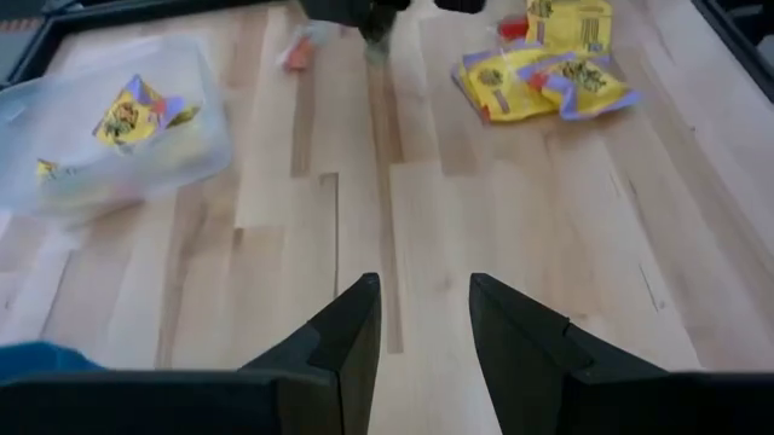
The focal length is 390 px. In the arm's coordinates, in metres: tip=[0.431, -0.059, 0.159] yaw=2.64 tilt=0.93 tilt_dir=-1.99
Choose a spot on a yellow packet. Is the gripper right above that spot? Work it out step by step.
Yellow packet: at (571, 23)
Spot straight below the gripper: (436, 391)
Gap right in the image ≈ 0.151 m
Gap up in the image ≈ 0.320 m
Image right, in the arm's axes = (cos(yaw), sin(yaw)) = (cos(2.64), sin(2.64)) = (-0.877, 0.481)
Image up, in the arm's axes = (-sin(yaw), cos(yaw)) = (-0.481, -0.877)
Move = gap right · image right + gap up · image up = 0.151 · (-0.877, 0.481) + 0.320 · (-0.481, -0.877) = (-0.286, -0.208) m
New position = tip + move = (0.431, -0.059) + (-0.286, -0.208) = (0.145, -0.267) m
Length of the move = √((-0.286)² + (-0.208)²) = 0.354 m
Lined up (within 0.02 m)? 0.354 ≥ 0.02, so no
